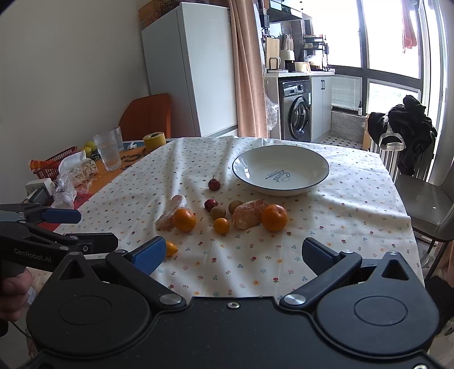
Prompt: Give me the width of the small orange fruit @ column 275, row 219, please. A rough figure will do.
Response: Maybe 40mm.

Prompt: Is the white bowl nearer to the camera than the yellow tape roll, or the other way round?
Response: The white bowl is closest.

Prompt: Range to the small orange fruit @ column 275, row 219? A rough figure will do.
Response: The depth is 308mm.

